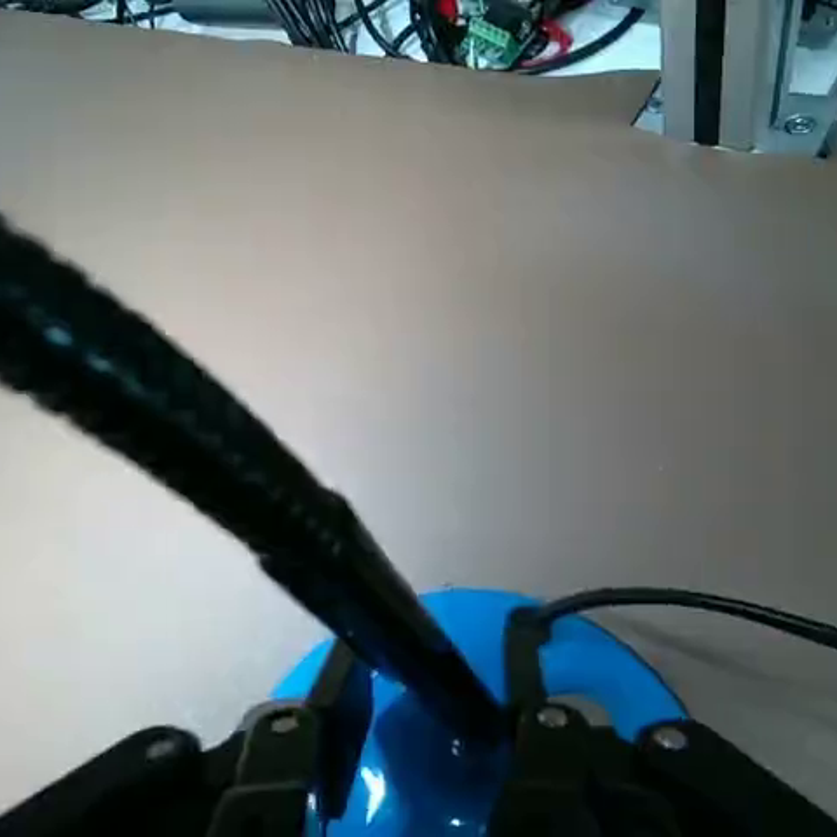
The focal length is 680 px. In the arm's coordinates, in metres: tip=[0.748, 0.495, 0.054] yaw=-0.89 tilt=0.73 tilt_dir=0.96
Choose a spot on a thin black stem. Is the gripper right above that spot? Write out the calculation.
Thin black stem: at (157, 429)
Where the gripper would land: (461, 677)
Gap right in the picture ≈ 0.012 m, after correcting for the viewing angle (in raw pixels, the point is left of the landing spot)
Gap up in the picture ≈ -0.009 m, after correcting for the viewing angle (in raw pixels, the point is above the landing spot)
Picture right, in the arm's axes = (cos(yaw), sin(yaw)) = (cos(-0.89), sin(-0.89)) = (0.629, -0.777)
Picture up, in the arm's axes = (-sin(yaw), cos(yaw)) = (0.777, 0.629)
Move = gap right · picture right + gap up · picture up = 0.012 · (0.629, -0.777) + (-0.009) · (0.777, 0.629) = (0.001, -0.015) m
Target = tip + move = (0.748, 0.495) + (0.001, -0.015) = (0.749, 0.480) m
Length of the move = √(0.001² + (-0.015)²) = 0.015 m
Lined up (within 0.02 m)? 0.015 < 0.02, so yes
